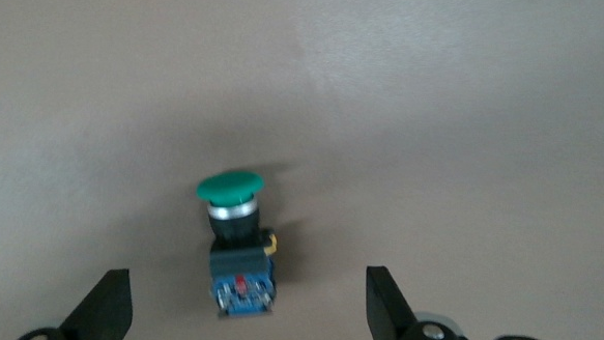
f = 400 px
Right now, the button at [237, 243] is 7 centimetres from the gripper tips.
